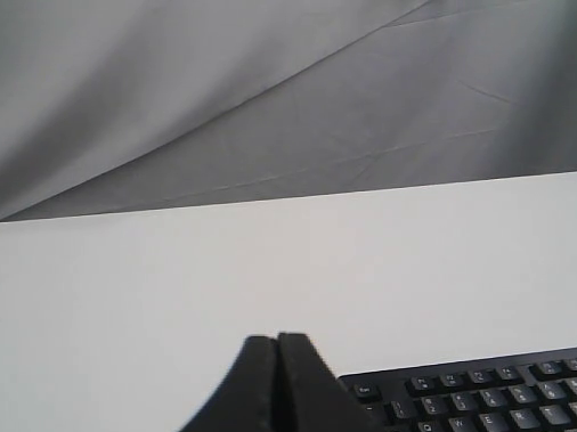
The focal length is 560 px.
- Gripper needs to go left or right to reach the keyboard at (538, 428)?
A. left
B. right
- B. right
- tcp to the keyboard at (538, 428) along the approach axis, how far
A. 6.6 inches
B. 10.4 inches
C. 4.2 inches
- A. 6.6 inches
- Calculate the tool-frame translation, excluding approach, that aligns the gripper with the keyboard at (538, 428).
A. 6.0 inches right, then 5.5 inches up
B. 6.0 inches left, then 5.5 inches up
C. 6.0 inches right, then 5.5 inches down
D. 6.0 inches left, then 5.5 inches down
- C. 6.0 inches right, then 5.5 inches down
